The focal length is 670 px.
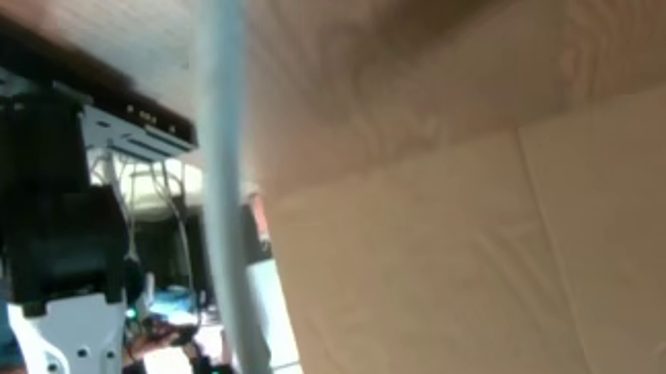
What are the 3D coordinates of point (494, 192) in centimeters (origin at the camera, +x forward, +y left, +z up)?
(96.3, -23.9, -0.7)

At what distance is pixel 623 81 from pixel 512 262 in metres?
0.30

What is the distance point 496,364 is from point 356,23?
57.3 centimetres

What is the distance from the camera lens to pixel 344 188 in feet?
3.39

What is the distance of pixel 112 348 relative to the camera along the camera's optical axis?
48.5 centimetres

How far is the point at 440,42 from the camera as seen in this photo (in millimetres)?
627

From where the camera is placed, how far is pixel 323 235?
3.396 ft

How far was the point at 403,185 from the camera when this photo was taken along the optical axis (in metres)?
1.01

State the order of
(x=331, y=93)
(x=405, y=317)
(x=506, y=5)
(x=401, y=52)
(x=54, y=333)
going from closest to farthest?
(x=54, y=333) → (x=506, y=5) → (x=401, y=52) → (x=331, y=93) → (x=405, y=317)

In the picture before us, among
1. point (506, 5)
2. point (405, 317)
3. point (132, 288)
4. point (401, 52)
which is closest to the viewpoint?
point (132, 288)

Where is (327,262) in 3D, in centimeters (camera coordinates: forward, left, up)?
(102.7, 0.3, -11.4)

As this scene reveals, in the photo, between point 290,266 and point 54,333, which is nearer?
point 54,333

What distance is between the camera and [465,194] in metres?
0.98

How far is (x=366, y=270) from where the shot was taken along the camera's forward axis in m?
1.00

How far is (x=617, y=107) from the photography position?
925 millimetres

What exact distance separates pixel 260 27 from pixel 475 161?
52.5 centimetres

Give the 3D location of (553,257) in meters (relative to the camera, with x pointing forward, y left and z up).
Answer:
(0.922, -0.318, -0.102)

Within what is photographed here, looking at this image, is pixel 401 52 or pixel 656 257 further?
pixel 656 257

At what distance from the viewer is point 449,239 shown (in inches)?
38.33

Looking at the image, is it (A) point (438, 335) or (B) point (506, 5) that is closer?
(B) point (506, 5)

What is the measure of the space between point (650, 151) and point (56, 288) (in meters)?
0.78

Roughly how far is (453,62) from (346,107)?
0.432 ft

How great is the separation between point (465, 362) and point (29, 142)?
2.136 ft
